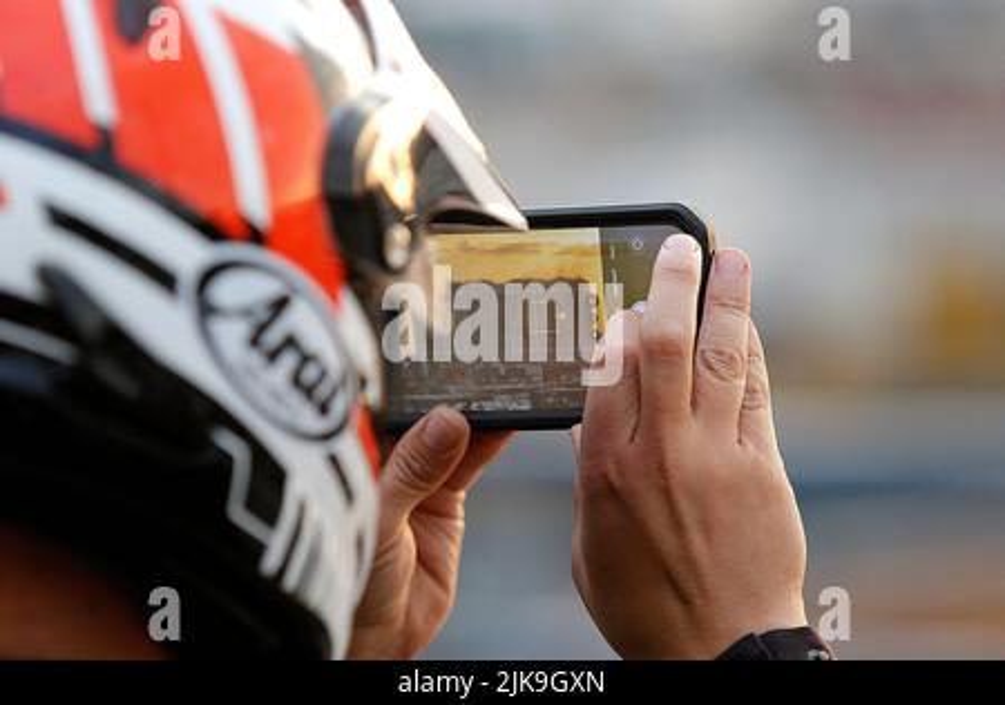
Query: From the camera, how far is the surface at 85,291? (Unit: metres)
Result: 0.584
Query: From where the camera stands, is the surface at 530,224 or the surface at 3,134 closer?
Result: surface at 3,134
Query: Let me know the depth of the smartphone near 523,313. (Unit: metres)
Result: 0.729
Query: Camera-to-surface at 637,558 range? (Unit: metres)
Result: 0.724
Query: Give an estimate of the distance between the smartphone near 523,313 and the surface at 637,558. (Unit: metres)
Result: 0.094
